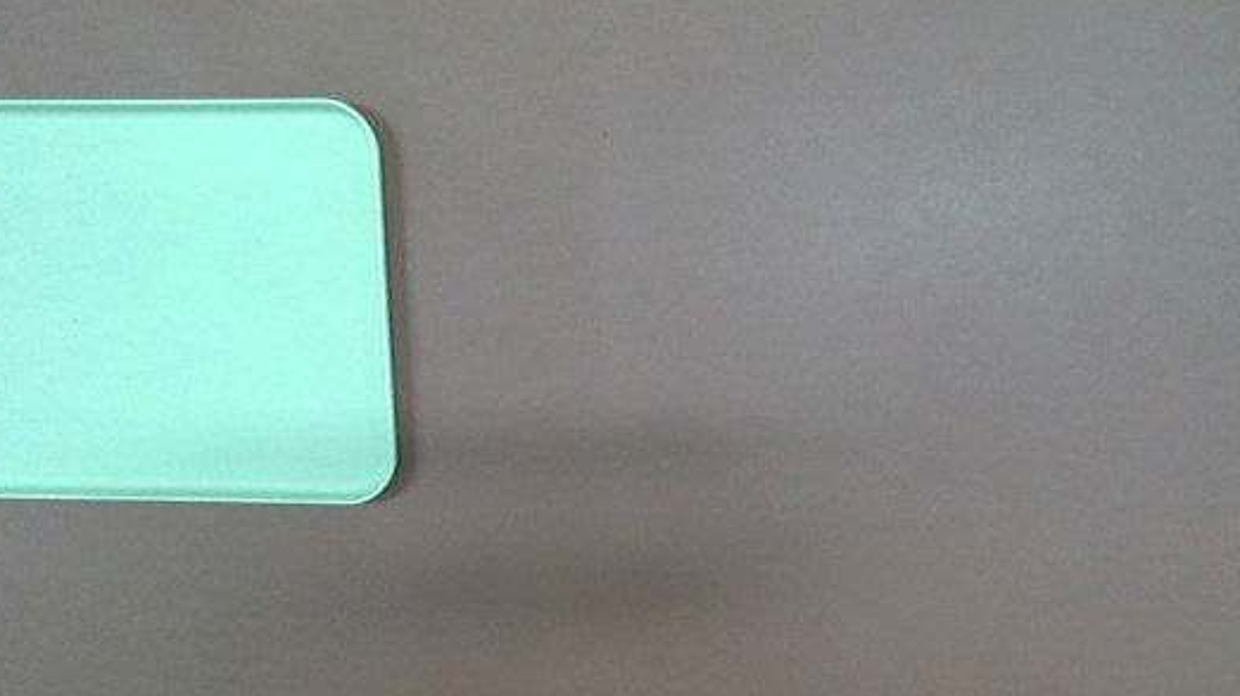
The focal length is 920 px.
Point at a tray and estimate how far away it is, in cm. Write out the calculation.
Position in the image: (181, 286)
Opposite edges: (181, 103), (181, 500)
Apparent span = 500 - 103 = 397 px
Real span ~ 26.6 cm
Distance = focal length * real span / apparent span = 920 * 26.6 / 397 = 61.6 cm
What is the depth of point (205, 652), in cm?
66.9
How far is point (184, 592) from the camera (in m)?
0.661
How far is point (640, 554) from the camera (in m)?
0.635
